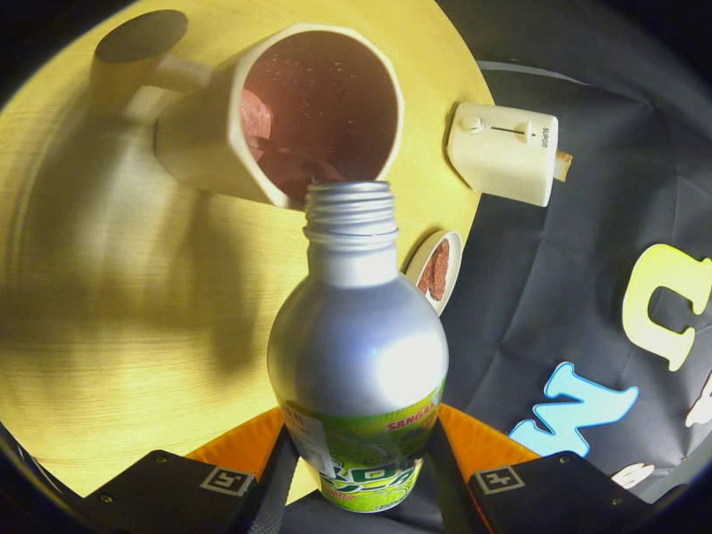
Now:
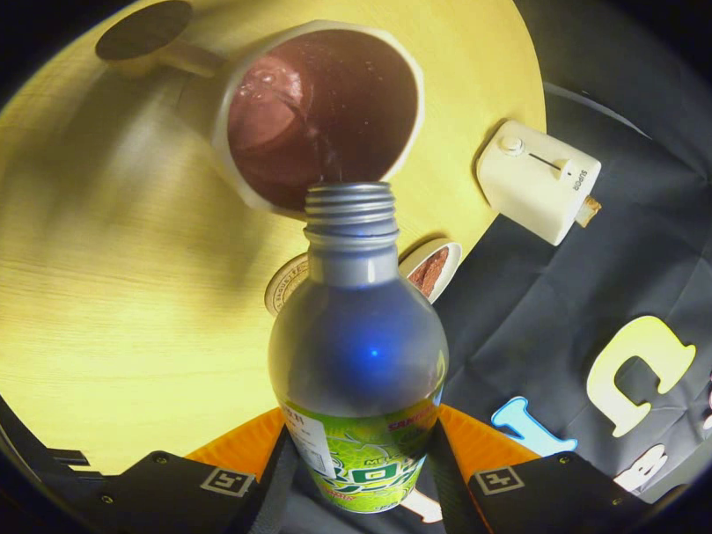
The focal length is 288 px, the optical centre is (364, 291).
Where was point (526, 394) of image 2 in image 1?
[569, 358]
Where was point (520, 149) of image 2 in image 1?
[481, 126]
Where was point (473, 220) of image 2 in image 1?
[461, 205]
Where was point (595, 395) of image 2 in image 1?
[636, 337]
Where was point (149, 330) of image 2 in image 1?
[188, 380]
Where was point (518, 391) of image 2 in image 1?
[561, 357]
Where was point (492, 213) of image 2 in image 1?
[475, 194]
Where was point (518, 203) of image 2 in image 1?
[497, 175]
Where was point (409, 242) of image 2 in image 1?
[411, 242]
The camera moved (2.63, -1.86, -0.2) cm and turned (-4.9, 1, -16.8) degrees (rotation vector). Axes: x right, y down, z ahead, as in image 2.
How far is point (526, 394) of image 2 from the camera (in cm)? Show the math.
Same point in image 1: (569, 358)
Lens distortion: too large to triangulate
Depth ~ 58.1 cm
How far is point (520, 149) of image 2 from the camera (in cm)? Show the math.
Same point in image 1: (481, 126)
Lens distortion: too large to triangulate
Depth ~ 32.0 cm
